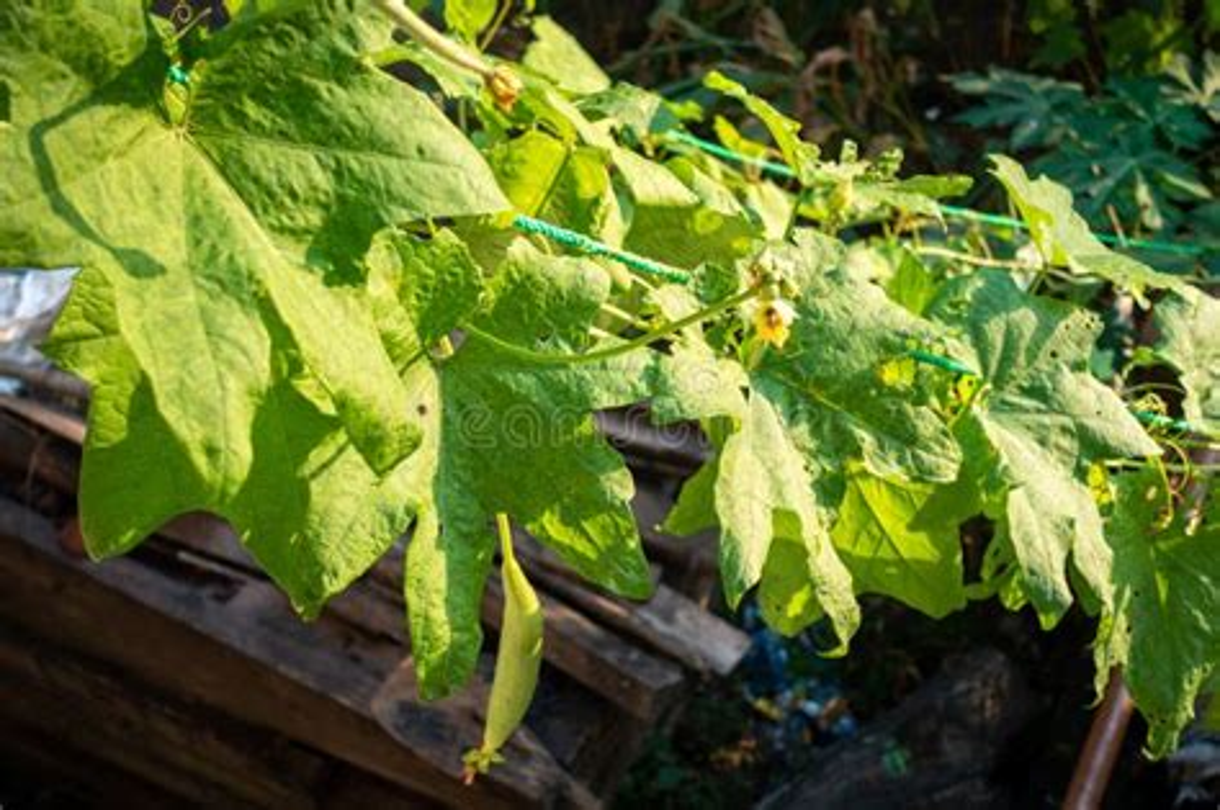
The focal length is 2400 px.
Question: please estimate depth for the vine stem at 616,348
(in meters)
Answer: 1.159 metres

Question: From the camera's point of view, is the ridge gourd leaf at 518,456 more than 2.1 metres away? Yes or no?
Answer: no

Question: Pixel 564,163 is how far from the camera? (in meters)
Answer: 1.258 metres

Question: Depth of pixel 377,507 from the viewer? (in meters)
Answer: 1.135 metres

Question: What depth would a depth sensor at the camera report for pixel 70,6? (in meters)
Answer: 1.039 metres

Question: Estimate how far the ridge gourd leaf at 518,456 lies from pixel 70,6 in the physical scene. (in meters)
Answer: 0.303 metres

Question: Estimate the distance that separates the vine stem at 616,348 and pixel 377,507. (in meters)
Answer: 0.138 metres

